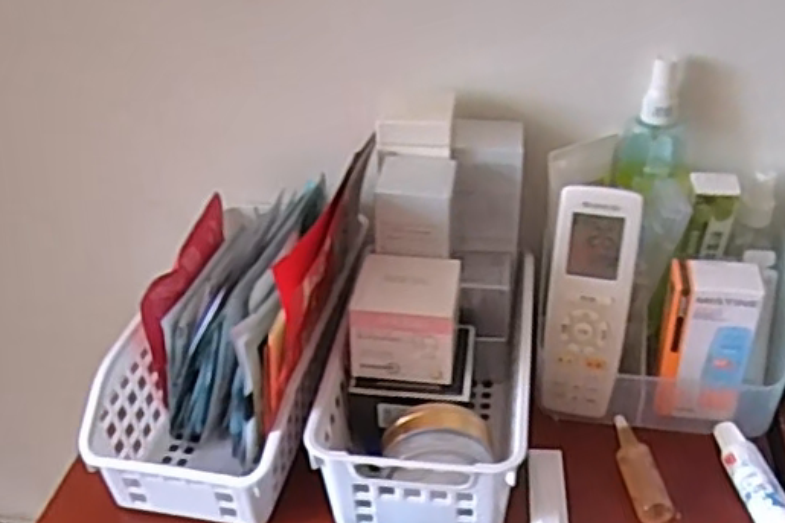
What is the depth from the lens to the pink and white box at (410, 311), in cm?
53.8
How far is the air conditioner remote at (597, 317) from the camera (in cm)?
57.0
